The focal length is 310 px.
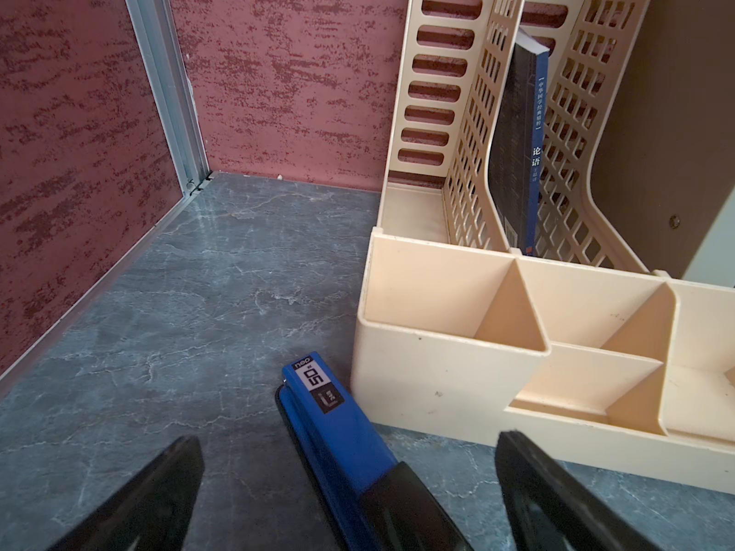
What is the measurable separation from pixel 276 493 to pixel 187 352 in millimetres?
115

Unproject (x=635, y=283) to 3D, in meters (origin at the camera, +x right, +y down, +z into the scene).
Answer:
(0.147, 0.004, 0.179)

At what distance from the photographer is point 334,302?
27.2 cm

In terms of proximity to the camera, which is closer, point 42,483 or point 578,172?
point 42,483

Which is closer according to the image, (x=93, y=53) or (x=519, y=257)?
(x=519, y=257)

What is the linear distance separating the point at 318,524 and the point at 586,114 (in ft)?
1.133

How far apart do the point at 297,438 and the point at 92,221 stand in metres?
0.313

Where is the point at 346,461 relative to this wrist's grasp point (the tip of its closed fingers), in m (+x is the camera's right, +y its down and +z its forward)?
(-0.004, 0.028, 0.043)

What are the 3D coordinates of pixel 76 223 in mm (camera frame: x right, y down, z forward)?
(-290, -49, 289)

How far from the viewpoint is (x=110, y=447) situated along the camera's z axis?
0.173 metres

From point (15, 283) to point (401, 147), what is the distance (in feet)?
1.330

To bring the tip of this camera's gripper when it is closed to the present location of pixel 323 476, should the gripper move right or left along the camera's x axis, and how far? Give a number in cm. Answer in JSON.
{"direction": "left", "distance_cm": 1.8}

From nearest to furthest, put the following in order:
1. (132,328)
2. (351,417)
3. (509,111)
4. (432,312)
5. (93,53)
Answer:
(351,417) → (432,312) → (132,328) → (509,111) → (93,53)

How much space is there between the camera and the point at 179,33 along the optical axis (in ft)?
1.172

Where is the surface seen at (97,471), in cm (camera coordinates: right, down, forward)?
(-15.1, 10.3, 16.4)

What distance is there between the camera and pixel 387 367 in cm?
15.3

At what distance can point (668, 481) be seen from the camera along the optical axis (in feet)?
0.654

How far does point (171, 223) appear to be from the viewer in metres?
0.330

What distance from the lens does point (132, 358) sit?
0.213 metres

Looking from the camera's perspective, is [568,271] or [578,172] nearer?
[568,271]

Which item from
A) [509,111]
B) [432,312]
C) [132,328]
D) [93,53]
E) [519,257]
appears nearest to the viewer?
[519,257]

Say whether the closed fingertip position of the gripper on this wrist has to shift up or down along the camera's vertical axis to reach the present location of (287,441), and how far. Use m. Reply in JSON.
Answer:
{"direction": "down", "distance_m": 0.045}

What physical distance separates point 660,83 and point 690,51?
0.021m

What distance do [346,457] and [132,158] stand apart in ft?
1.310

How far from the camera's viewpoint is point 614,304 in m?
0.188

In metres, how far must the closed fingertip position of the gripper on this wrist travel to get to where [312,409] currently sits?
0.069

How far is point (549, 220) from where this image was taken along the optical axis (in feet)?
1.001
